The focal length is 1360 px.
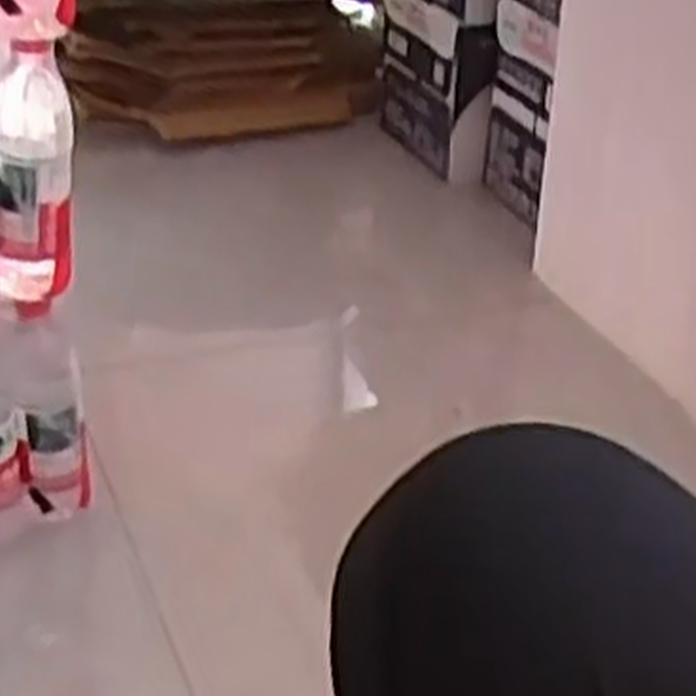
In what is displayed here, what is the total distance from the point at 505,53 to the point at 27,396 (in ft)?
2.87

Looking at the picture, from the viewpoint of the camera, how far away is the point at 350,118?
1806 millimetres

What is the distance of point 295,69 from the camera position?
198.2cm

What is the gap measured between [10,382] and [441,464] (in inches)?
27.25

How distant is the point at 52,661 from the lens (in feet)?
3.86

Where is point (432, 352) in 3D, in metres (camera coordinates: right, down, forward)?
(0.091, 0.005, 1.463)

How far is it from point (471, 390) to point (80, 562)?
19.42 inches

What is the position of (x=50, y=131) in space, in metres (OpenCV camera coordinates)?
(-0.229, -0.167, 1.065)

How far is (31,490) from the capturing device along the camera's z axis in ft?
3.79

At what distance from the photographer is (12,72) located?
102.4cm

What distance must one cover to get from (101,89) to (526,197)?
574mm

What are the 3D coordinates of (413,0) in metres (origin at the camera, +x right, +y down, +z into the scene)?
(0.088, -0.465, 1.822)

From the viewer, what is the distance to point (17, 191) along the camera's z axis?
106.8 cm

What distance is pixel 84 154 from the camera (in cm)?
183.1

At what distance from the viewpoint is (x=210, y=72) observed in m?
1.87

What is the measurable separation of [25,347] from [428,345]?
48.9 centimetres

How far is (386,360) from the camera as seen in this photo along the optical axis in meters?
1.49
